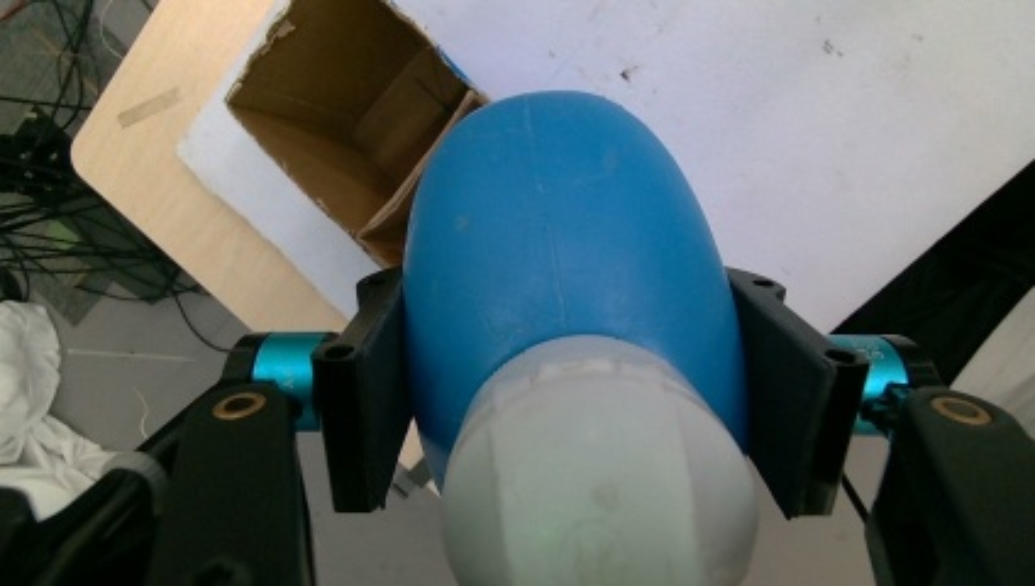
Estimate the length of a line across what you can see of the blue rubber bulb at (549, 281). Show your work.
Real size ≈ 5.7 cm
Endpoints: (405, 299), (718, 261)
Size in the image = √((718 − 405)² + (299 − 261)²) = 315 px
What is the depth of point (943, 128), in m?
0.38
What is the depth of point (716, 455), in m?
0.06
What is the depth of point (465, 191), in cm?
9.4
